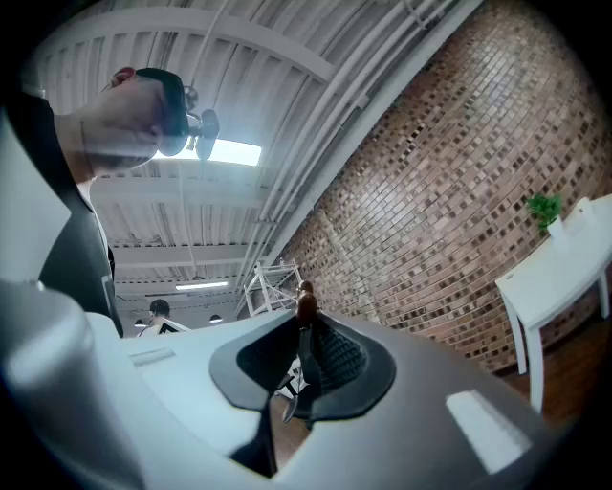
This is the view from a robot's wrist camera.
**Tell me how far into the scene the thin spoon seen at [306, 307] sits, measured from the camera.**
The camera is 9 centimeters from the thin spoon seen at [306, 307].

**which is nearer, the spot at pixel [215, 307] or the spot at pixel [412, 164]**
The spot at pixel [412, 164] is the nearer one.

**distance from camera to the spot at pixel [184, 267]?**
The depth is 313 centimeters.

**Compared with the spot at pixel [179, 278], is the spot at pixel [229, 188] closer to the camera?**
yes

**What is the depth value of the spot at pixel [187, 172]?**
The spot at pixel [187, 172] sits about 149 centimeters away.

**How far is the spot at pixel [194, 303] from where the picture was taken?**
The spot at pixel [194, 303] sits about 358 centimeters away.

